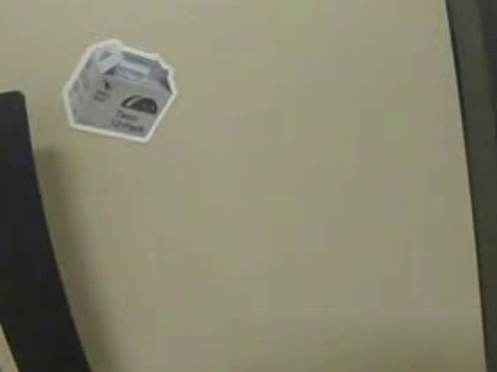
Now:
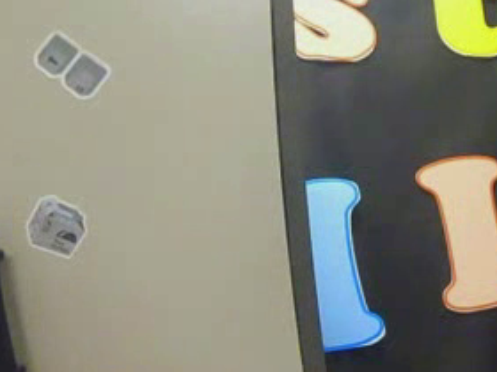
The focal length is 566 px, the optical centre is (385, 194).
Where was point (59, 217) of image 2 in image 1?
[126, 74]
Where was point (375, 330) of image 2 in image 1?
hidden
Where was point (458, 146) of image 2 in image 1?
out of view
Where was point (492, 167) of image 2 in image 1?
out of view
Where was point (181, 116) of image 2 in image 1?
out of view
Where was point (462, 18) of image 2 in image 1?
out of view
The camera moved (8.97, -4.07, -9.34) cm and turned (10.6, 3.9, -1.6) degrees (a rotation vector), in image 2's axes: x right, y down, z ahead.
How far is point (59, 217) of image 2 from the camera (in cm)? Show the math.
Same point in image 1: (126, 74)
Lens distortion: too large to triangulate
Depth by eye: about 34.7 cm
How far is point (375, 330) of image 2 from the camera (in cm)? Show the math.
Same point in image 1: hidden, so can't triangulate
Depth by eye: about 88.0 cm
